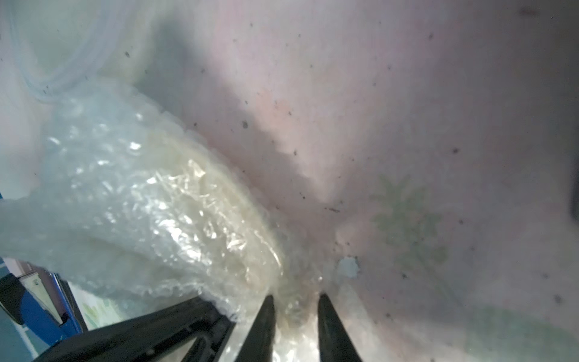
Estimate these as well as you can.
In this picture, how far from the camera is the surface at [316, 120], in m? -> Somewhere near 0.076 m.
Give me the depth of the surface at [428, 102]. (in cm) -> 6.1 cm, roughly.
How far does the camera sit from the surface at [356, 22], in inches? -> 2.5 in from the camera.
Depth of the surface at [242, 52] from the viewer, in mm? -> That's 81 mm.
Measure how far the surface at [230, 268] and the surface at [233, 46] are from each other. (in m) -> ~0.091 m
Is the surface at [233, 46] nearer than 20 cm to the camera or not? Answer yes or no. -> yes
